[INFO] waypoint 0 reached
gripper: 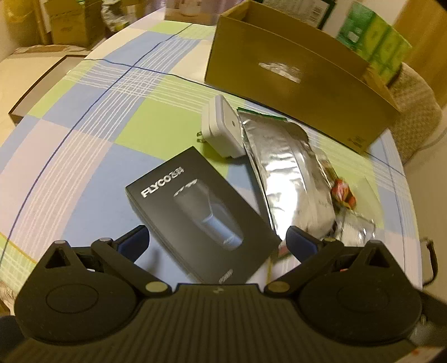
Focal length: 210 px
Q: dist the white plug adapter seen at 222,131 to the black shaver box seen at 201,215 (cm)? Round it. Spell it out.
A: nine centimetres
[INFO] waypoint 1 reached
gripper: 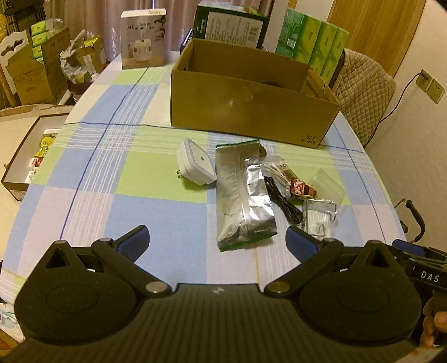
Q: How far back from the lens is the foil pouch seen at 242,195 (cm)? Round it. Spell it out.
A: twenty-nine centimetres
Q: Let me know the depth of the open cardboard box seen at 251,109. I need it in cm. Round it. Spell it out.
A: thirty-eight centimetres
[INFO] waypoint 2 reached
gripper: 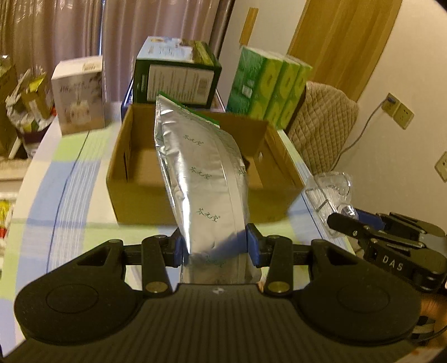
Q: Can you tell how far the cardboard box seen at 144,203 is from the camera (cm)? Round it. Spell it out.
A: thirty-one centimetres
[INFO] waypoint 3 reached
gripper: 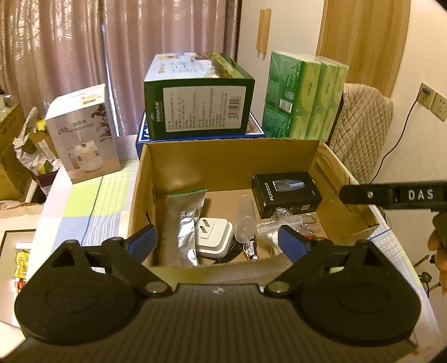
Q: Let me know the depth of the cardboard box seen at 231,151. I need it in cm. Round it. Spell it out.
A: thirty-seven centimetres
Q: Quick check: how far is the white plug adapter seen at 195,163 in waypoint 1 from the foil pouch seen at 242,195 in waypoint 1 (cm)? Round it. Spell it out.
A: eight centimetres
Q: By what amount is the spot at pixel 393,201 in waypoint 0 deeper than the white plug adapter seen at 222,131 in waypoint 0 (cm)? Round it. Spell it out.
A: ten centimetres
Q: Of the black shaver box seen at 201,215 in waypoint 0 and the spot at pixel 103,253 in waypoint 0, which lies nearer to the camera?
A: the spot at pixel 103,253 in waypoint 0
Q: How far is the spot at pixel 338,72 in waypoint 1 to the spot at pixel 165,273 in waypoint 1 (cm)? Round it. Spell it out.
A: ninety centimetres
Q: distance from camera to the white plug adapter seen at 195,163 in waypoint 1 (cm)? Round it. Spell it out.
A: thirty centimetres
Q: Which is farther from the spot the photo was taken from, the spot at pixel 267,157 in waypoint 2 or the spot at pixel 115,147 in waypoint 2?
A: the spot at pixel 267,157 in waypoint 2
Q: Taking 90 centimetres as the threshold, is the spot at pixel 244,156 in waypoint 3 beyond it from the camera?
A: no
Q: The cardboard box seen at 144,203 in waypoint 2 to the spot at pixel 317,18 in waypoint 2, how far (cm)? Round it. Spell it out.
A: seventy-nine centimetres
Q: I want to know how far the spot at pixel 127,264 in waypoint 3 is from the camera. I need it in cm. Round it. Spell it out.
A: seven centimetres
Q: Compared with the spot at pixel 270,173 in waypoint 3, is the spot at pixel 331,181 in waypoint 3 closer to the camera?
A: yes
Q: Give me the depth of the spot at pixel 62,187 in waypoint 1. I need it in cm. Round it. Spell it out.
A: twenty-nine centimetres
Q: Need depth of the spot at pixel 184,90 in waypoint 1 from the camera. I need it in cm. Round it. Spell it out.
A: thirty-five centimetres
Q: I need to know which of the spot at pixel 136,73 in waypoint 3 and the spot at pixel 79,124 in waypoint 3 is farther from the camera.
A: the spot at pixel 136,73 in waypoint 3
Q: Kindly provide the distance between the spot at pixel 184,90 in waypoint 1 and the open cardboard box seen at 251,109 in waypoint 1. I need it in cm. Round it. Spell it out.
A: thirteen centimetres
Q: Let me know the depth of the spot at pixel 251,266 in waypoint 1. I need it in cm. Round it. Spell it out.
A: twenty-seven centimetres
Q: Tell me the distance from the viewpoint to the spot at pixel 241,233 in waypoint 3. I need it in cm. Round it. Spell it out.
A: thirty-one centimetres
